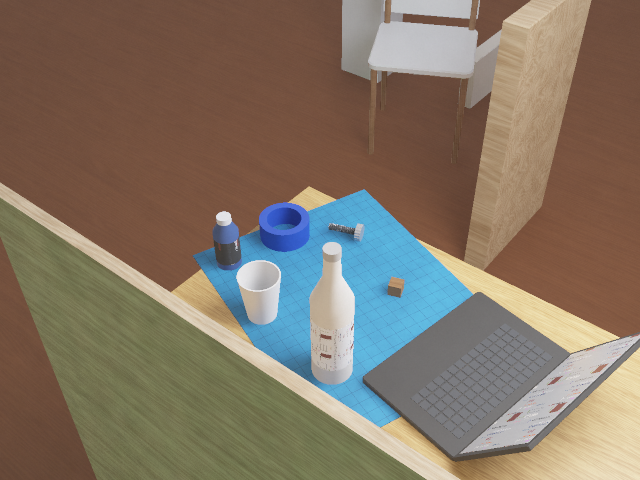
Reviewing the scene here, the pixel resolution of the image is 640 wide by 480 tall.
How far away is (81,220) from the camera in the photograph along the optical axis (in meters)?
3.094

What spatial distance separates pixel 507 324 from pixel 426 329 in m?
0.158

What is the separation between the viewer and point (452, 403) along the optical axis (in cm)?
130.7

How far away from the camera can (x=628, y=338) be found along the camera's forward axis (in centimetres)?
124.0

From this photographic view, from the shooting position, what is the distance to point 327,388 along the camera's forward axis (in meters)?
1.348

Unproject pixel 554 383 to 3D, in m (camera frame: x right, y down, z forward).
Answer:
(0.397, 0.243, 1.263)

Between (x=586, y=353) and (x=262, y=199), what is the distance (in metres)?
2.035

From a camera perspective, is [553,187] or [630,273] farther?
[553,187]

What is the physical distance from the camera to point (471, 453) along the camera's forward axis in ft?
3.885

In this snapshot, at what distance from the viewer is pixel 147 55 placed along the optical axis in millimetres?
4146

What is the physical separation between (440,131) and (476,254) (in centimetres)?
93.4

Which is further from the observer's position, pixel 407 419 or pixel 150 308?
pixel 407 419

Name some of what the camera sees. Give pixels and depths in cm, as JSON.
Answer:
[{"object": "bolt", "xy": [349, 230], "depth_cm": 163.5}, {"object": "cup", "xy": [260, 301], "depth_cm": 140.7}]

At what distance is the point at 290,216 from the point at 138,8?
11.141ft

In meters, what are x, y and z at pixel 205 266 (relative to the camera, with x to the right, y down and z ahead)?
(-0.244, 0.056, 1.588)

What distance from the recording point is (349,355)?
132.3 centimetres

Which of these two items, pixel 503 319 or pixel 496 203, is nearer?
pixel 503 319

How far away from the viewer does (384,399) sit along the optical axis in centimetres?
131.8
